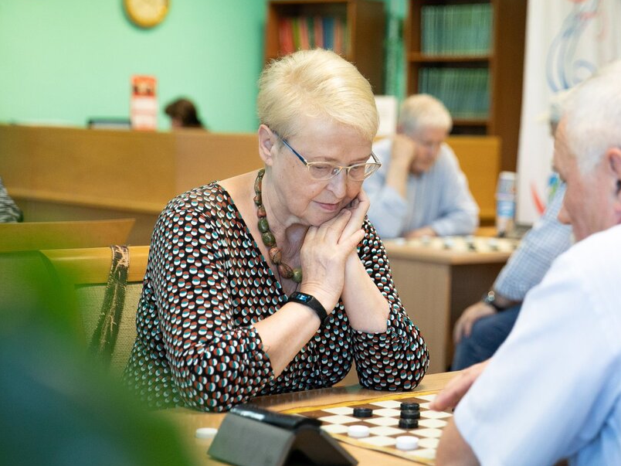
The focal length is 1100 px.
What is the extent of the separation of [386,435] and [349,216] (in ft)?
1.74

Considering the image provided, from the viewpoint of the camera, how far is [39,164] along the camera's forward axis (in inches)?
237

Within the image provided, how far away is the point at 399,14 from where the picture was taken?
8257mm

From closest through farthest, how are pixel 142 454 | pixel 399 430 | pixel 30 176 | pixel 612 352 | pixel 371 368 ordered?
pixel 142 454
pixel 612 352
pixel 399 430
pixel 371 368
pixel 30 176

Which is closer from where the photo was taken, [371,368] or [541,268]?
[371,368]

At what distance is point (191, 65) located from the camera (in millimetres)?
8221

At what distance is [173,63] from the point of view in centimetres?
812

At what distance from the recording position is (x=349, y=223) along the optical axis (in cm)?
201

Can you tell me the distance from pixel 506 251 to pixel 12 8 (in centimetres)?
427

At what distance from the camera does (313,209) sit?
1.98 m

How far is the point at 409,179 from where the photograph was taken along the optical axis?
16.5 feet

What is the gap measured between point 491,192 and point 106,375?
18.8 ft

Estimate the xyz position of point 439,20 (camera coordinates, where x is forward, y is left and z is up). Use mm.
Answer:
(7812, -927, 1522)

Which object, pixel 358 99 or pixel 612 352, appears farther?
pixel 358 99

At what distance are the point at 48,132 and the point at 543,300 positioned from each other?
16.5 feet

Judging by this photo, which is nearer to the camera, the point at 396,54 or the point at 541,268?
the point at 541,268

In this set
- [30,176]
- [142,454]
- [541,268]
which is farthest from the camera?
[30,176]

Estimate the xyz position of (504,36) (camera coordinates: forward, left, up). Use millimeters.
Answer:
(7440, -1328, 1342)

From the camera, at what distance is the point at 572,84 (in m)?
5.01

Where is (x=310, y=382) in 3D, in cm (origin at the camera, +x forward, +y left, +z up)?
(198, 0, -27)

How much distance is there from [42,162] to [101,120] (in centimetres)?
39

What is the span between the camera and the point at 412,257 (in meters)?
4.44

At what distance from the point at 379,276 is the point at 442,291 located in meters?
2.28
